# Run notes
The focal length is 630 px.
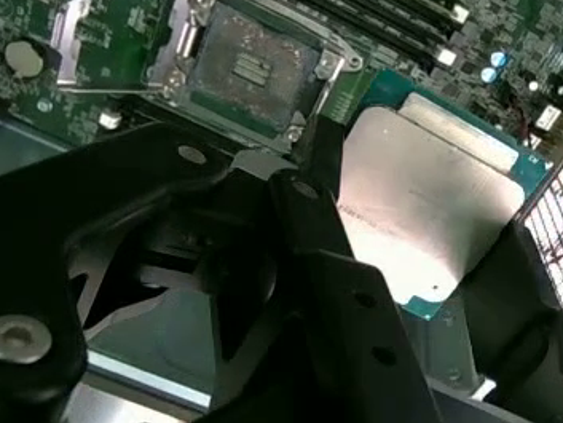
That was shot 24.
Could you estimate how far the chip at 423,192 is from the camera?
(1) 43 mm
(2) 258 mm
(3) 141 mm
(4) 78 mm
3
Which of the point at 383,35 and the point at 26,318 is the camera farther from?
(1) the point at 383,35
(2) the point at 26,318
1
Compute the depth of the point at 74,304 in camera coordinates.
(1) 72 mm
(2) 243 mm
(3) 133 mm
1
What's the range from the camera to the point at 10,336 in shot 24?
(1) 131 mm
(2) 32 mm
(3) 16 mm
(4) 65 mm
4
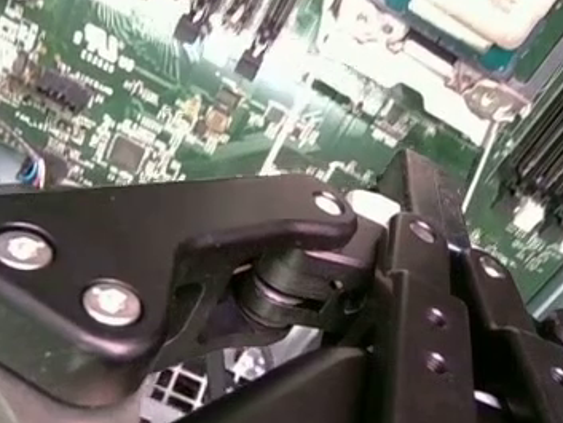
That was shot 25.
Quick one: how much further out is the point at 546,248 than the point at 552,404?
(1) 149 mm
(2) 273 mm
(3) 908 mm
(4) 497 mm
1
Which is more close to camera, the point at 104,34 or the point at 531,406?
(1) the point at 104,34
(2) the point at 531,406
2
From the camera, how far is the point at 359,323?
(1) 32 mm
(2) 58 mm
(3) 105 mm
3
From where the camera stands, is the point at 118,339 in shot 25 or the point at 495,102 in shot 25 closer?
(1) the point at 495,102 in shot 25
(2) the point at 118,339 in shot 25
2
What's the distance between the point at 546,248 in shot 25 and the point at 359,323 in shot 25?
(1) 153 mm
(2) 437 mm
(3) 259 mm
1
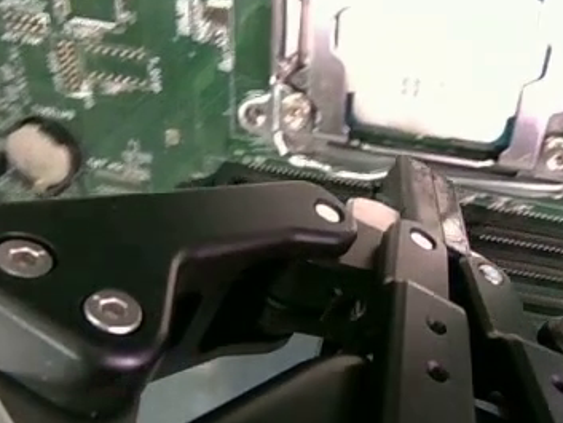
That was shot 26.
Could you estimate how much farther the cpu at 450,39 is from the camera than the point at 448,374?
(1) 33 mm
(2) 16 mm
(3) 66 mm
3
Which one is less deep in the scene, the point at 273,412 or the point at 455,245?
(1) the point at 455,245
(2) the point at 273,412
2
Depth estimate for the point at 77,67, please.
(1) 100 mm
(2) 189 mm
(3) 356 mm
2
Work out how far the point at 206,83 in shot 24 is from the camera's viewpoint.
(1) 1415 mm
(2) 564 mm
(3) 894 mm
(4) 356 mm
4
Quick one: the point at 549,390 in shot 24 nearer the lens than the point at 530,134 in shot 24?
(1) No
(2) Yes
2
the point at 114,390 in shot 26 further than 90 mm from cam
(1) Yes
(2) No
2
